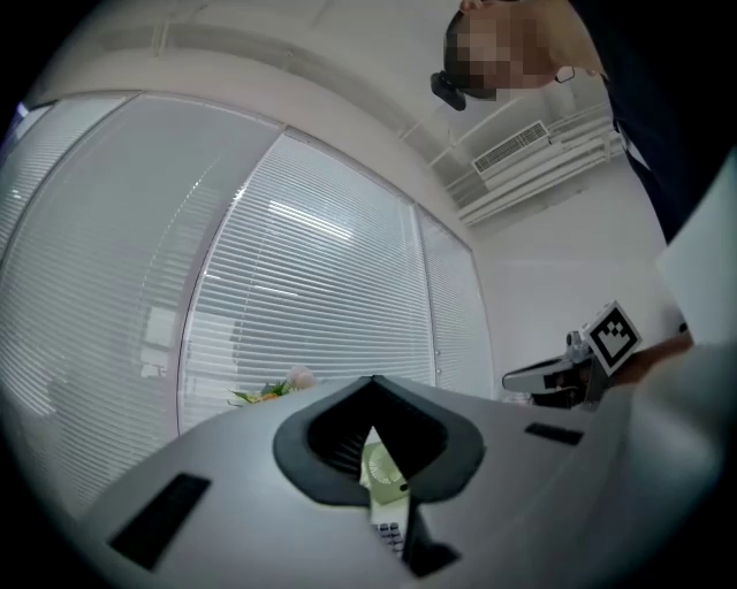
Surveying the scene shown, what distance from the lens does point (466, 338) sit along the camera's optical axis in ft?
4.00

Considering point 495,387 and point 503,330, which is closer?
point 495,387

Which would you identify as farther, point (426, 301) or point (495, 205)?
point (495, 205)

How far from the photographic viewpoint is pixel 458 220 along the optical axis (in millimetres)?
1895

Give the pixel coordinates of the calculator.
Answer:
[392, 534]

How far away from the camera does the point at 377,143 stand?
124.9 centimetres

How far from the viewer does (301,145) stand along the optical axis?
0.76 meters

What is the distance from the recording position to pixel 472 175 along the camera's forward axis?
176.0 centimetres

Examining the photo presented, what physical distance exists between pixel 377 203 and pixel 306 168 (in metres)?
0.46

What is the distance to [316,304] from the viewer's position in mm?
607

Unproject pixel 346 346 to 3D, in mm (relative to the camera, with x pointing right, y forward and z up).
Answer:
(-88, 630, -196)

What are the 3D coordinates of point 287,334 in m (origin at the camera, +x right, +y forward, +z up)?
(-0.263, 0.518, -0.127)

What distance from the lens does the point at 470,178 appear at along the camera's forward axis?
1.81 meters

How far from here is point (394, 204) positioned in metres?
1.13

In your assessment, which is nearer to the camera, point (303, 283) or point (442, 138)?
point (303, 283)

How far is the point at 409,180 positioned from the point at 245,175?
1304 millimetres

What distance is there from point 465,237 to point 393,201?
3.979 feet

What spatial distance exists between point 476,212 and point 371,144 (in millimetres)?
1474
